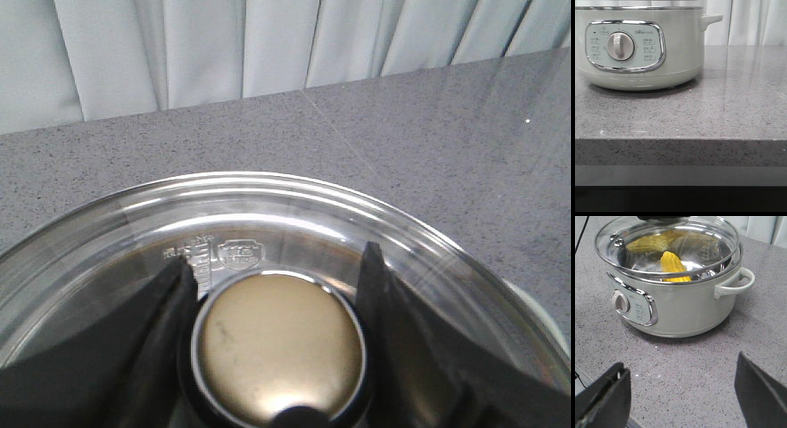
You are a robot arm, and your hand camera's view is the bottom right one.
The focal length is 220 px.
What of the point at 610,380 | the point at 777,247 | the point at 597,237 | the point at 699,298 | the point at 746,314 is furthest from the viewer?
the point at 777,247

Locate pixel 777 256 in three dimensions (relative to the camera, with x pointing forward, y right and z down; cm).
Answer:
(62.8, 27.7, -18.8)

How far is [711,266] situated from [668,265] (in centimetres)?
12.2

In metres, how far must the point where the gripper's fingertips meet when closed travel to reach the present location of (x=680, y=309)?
0.219

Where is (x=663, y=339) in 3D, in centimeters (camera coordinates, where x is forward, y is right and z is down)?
(40.7, -3.4, 3.3)

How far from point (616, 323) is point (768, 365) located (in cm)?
29.1

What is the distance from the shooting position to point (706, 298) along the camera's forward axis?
1.089ft

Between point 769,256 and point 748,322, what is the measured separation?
0.954 feet

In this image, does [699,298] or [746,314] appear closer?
[699,298]

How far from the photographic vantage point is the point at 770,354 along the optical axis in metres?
0.386

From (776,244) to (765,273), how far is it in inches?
6.94

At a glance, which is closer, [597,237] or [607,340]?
[597,237]

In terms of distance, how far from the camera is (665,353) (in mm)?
385

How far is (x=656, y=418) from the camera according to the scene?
0.307 metres

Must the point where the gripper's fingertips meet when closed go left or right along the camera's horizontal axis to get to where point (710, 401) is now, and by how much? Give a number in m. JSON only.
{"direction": "right", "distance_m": 0.043}

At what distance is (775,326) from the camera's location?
0.433m

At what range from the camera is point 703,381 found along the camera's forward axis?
347mm

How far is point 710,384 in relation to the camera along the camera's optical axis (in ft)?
1.130

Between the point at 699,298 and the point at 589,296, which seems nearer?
the point at 699,298

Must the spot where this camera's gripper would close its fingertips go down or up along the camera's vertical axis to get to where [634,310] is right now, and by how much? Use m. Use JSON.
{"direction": "up", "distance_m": 0.048}

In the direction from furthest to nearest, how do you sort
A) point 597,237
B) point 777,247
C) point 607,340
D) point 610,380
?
point 777,247, point 607,340, point 597,237, point 610,380

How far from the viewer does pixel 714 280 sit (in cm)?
31.6

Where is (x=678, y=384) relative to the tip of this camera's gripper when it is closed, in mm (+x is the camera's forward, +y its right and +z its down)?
(227, -6, 68)

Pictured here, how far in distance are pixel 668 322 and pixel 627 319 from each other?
77mm

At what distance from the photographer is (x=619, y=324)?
0.433 m

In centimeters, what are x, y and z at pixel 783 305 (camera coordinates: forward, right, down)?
(47.9, 22.2, -3.6)

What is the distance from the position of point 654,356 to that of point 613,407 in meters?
0.289
